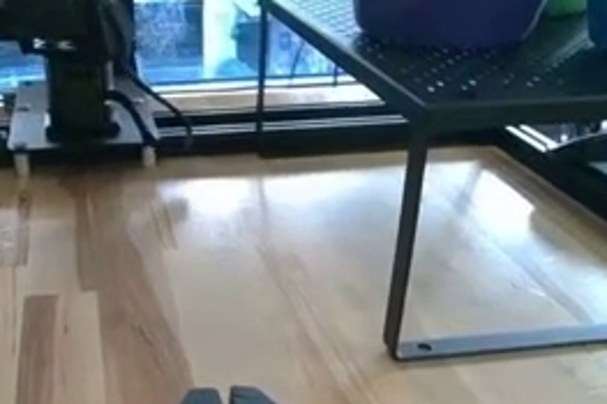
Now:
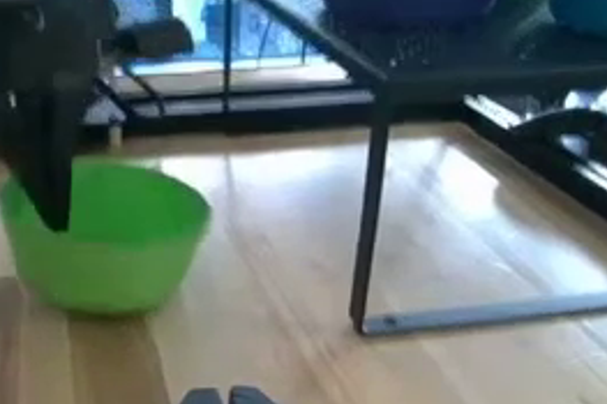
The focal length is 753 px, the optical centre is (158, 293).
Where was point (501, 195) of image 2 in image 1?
[537, 220]
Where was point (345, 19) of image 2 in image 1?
[380, 43]
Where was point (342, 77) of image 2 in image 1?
[376, 99]
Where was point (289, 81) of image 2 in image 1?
[322, 103]
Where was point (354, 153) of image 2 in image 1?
[388, 176]
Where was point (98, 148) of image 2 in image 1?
[131, 167]
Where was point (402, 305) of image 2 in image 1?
[437, 331]
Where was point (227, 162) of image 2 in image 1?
[260, 184]
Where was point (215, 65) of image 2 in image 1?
[248, 85]
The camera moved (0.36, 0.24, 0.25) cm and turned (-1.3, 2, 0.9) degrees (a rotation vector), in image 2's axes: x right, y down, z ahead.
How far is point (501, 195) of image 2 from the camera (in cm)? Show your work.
Same point in image 1: (537, 220)
Lens distortion: small
Corrected for the turn = (537, 220) rotated by (1.3, -2, -0.9) degrees = (504, 198)
Parallax in x = 504 - 501 = 3 px, too small to triangulate
Estimated depth ≈ 53.5 cm
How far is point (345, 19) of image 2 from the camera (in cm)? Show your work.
Same point in image 1: (380, 43)
Lens distortion: small
Corrected for the turn = (380, 43) rotated by (1.3, -2, -0.9) degrees = (349, 23)
Parallax in x = 349 - 345 = 4 px, too small to triangulate
Estimated depth ≈ 41.6 cm
